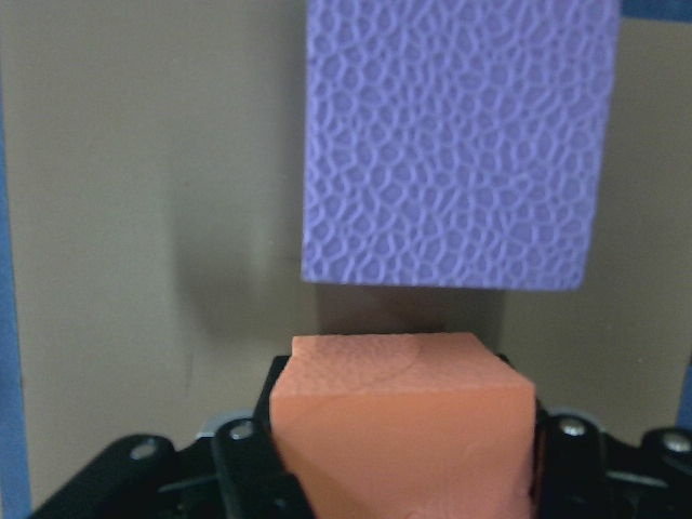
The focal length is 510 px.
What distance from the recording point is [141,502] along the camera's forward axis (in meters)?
0.096

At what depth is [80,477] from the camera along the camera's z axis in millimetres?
93

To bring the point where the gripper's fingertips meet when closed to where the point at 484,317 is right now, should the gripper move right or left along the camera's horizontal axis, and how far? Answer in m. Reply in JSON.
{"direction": "right", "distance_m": 0.034}

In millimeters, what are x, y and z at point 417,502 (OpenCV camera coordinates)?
(14, 55, 115)

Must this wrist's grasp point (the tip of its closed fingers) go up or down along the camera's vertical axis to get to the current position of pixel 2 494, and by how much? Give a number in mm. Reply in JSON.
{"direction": "down", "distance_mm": 44}

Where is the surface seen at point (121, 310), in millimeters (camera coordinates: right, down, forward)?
(-76, 17, 165)

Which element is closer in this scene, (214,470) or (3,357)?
(214,470)

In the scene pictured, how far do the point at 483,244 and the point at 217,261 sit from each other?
0.310ft

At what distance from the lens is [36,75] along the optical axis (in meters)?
0.150

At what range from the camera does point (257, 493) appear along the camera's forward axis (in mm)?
88

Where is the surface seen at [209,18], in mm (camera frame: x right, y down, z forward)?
(-43, -71, 150)

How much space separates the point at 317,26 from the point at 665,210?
0.466ft

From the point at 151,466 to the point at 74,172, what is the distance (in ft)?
0.333

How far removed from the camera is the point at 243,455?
10.1 cm

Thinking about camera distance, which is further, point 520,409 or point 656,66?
point 656,66

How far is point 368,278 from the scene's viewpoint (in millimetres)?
102

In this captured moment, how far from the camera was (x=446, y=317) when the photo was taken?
0.573 feet

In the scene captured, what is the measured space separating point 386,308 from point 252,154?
6.7cm

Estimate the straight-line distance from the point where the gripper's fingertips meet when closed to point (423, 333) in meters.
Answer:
0.023

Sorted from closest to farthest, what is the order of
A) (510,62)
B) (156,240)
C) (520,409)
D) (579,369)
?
(510,62) < (520,409) < (156,240) < (579,369)

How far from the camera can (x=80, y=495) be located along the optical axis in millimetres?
89

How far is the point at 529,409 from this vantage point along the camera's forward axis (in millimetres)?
115

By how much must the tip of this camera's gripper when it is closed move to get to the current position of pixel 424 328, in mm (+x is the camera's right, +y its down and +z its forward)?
(13, -14, 15)

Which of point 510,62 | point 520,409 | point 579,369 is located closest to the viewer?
point 510,62

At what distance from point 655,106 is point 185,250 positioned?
161 millimetres

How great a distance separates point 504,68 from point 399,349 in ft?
0.272

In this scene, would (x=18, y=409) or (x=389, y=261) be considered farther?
(x=18, y=409)
